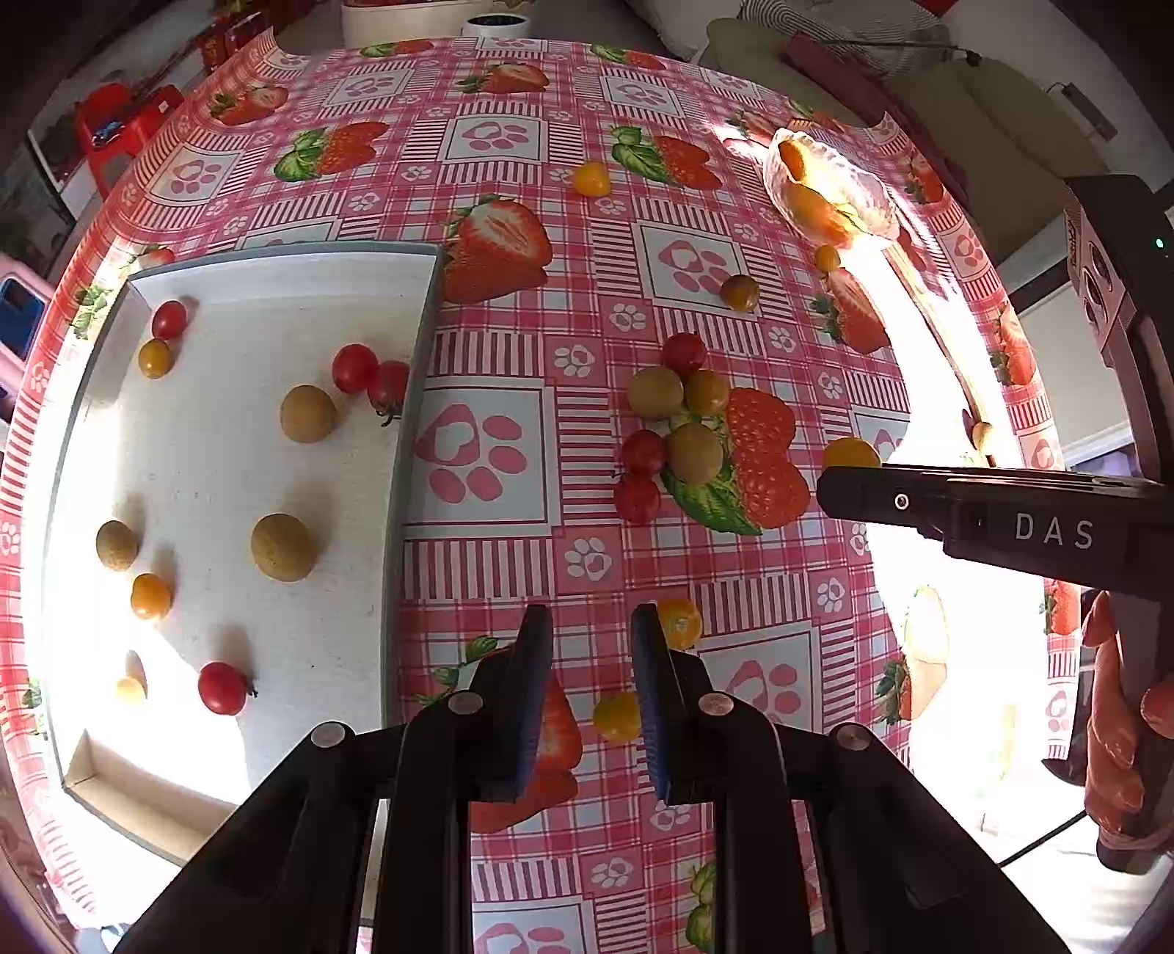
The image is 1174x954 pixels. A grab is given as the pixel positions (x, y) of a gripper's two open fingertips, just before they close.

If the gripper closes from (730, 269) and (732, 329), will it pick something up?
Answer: Yes

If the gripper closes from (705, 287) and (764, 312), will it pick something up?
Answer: Yes

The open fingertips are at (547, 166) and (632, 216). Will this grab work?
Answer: Yes

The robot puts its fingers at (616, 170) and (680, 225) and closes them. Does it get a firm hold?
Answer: No

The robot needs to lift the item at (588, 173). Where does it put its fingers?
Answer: [[547, 203], [625, 175]]

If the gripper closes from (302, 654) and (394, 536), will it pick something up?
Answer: No

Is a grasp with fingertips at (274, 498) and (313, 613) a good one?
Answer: Yes

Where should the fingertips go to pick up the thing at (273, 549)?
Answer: [[284, 606], [310, 495]]

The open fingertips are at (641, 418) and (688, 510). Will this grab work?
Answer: No

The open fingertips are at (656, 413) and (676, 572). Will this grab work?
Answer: No

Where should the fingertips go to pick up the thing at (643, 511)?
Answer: [[588, 441], [732, 500]]

